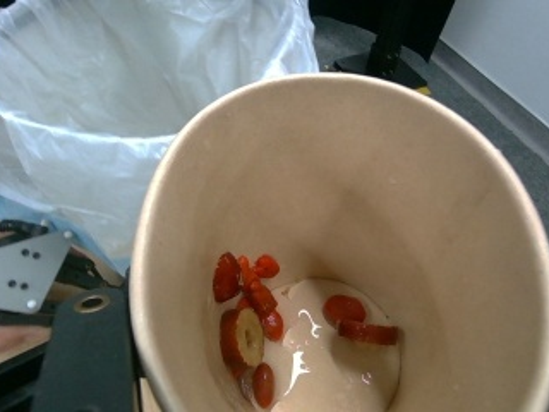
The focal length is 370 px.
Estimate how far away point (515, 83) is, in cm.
143.8
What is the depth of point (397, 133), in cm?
9.7
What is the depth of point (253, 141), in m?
0.100
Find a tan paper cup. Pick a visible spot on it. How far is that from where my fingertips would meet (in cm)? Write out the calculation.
Where the fingertips would meet: at (314, 227), depth: about 11.2 cm
Tan paper cup: at (325, 172), depth: about 12.5 cm
Forward = object depth - fingertip depth = 12.5 - 11.2 = 1.3 cm
Right of the fingertips: about 0.4 cm
Down from the fingertips: about -1.8 cm
Distance = sqrt(forward^2 + right^2 + down^2) = sqrt(1.3^2 + 0.4^2 + (-1.8)^2) = 2.3 cm
